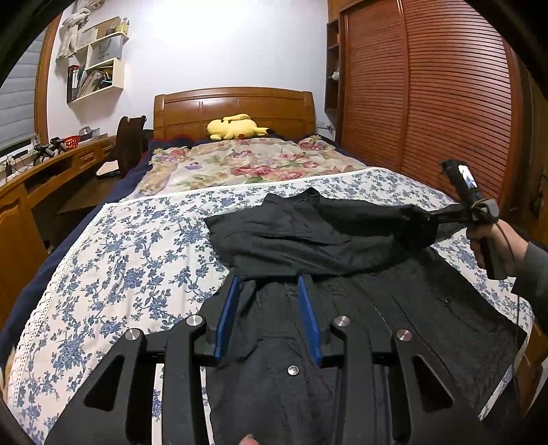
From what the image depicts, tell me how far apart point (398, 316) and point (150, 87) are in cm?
214.6

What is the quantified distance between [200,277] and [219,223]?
166 mm

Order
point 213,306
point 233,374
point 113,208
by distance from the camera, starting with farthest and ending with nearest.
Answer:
1. point 113,208
2. point 233,374
3. point 213,306

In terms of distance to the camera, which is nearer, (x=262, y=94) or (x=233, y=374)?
(x=233, y=374)

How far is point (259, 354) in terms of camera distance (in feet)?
0.770

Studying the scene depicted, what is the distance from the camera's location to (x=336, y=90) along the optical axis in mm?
1532

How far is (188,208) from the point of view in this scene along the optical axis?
62.0 centimetres

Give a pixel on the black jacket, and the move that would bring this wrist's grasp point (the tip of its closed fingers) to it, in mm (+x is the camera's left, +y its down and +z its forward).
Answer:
[343, 260], offset (-138, 19, 242)

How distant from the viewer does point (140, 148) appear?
3.972ft

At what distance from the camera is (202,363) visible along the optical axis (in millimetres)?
65

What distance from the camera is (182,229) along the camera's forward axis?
1.622 ft

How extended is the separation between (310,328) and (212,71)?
2.021m

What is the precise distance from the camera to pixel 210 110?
152.6cm

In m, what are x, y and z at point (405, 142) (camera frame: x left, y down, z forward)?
(-0.800, -0.521, 0.964)

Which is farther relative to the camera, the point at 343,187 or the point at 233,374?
the point at 343,187

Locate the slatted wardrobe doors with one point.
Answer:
[428, 96]

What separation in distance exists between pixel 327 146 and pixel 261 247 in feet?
4.673

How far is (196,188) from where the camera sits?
770 mm

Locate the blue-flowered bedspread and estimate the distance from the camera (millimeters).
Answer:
(113, 260), 373 millimeters

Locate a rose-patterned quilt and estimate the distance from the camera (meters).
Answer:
(250, 161), 1.151 meters

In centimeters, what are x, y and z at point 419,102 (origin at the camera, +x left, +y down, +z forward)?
(-83.0, -70.7, 77.2)
